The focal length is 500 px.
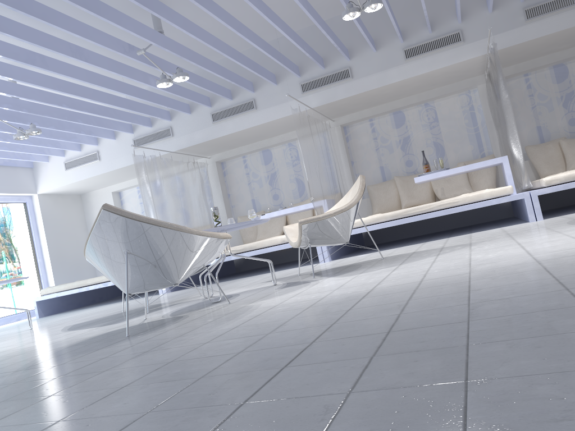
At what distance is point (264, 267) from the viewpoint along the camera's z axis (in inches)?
309

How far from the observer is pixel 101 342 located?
276 cm

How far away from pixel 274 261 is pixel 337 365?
22.3 feet

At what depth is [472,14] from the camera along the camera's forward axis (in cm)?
596

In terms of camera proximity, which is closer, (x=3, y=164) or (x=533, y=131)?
(x=533, y=131)

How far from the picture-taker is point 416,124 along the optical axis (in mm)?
7384

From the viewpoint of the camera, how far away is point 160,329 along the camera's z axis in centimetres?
274

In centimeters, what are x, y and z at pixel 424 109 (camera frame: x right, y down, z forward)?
(202, -156, 734)

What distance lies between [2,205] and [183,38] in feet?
19.5

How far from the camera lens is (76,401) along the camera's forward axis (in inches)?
57.5

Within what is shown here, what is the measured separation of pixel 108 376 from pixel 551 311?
1425mm

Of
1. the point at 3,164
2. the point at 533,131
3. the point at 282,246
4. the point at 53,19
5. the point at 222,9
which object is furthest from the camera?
the point at 3,164

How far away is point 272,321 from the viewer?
218 cm

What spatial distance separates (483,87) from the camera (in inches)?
270

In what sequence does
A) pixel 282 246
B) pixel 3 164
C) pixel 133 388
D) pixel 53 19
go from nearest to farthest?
pixel 133 388, pixel 53 19, pixel 282 246, pixel 3 164

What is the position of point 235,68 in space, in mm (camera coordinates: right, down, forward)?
(-737, -2092, 7066)

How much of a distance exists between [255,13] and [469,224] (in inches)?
158

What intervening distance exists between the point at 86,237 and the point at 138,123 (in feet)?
10.0

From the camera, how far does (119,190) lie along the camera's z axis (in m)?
9.12

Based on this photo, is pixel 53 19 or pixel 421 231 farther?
pixel 421 231

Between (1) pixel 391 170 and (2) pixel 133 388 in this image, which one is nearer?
(2) pixel 133 388

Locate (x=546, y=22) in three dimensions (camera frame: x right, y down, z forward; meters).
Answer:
(2.96, -2.20, 5.69)

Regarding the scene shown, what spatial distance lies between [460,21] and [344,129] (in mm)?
2368
